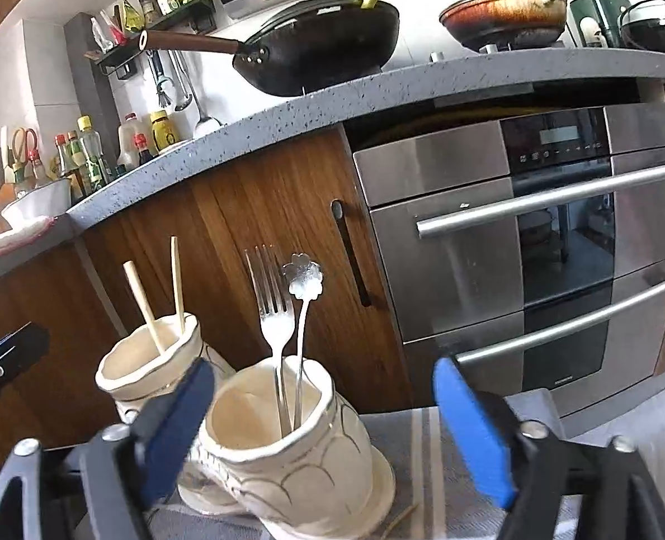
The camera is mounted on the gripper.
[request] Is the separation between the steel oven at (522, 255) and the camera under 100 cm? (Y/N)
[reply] Y
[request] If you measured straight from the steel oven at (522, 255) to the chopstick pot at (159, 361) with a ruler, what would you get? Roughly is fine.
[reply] 47 cm
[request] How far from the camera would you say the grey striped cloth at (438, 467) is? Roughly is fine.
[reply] 22 cm
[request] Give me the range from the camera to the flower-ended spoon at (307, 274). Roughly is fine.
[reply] 20 cm
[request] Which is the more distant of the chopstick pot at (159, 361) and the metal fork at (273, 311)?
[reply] the metal fork
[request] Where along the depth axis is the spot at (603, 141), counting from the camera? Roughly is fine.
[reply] 36 cm
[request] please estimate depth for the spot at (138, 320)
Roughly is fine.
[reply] 53 cm
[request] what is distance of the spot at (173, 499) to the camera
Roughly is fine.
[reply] 24 cm
